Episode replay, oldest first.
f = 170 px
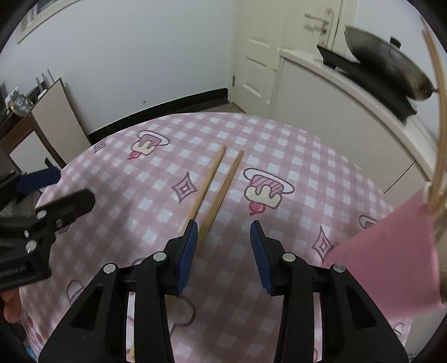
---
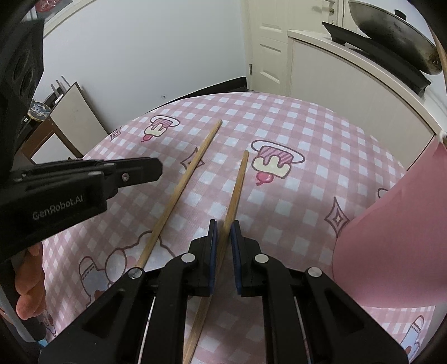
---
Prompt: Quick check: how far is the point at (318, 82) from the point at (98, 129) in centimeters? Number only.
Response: 138.5

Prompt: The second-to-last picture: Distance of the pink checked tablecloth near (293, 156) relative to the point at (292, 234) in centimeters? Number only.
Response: 9.6

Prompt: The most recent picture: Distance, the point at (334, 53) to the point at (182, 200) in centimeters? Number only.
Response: 39.1

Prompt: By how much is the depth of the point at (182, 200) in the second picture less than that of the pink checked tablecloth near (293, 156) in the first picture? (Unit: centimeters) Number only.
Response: 4.6

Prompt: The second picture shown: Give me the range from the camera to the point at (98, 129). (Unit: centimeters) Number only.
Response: 102.1

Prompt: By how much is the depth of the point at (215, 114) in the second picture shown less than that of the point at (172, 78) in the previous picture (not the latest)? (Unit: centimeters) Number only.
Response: 100.0

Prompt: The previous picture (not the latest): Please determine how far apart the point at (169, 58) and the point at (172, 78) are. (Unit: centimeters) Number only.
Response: 19.8

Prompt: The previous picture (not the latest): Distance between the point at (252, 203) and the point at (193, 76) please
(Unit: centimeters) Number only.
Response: 147.3

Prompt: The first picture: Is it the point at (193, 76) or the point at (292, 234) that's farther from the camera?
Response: point at (193, 76)

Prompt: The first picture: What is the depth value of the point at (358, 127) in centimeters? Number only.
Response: 25.4

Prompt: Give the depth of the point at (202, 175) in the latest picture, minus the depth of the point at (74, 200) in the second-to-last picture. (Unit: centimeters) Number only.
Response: 7.4

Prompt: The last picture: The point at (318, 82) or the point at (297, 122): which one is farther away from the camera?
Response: point at (318, 82)

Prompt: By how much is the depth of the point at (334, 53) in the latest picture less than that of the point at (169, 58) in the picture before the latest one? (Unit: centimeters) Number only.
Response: 81.8

